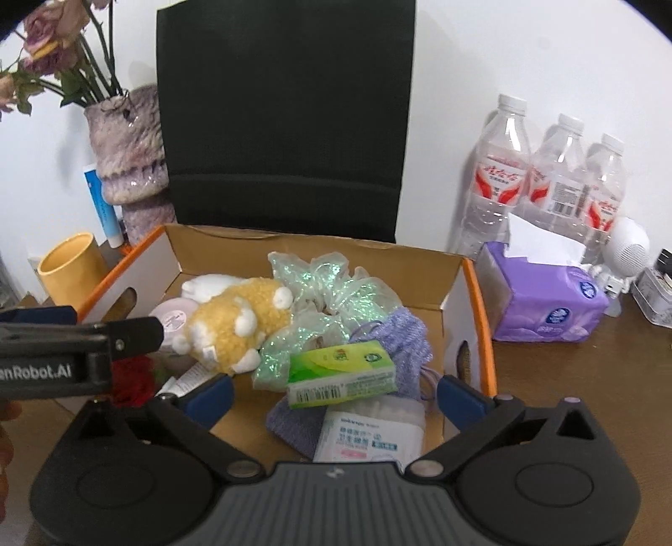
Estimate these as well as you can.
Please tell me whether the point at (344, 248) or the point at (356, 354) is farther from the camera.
The point at (344, 248).

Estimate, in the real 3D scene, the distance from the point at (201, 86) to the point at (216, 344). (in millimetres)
237 mm.

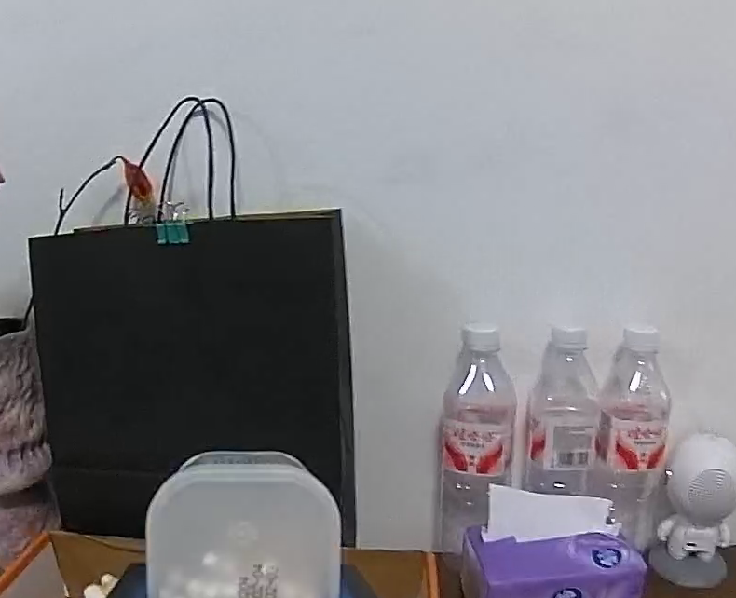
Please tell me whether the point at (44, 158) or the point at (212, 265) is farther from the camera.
The point at (44, 158).

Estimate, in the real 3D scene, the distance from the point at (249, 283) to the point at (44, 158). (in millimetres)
283 mm.

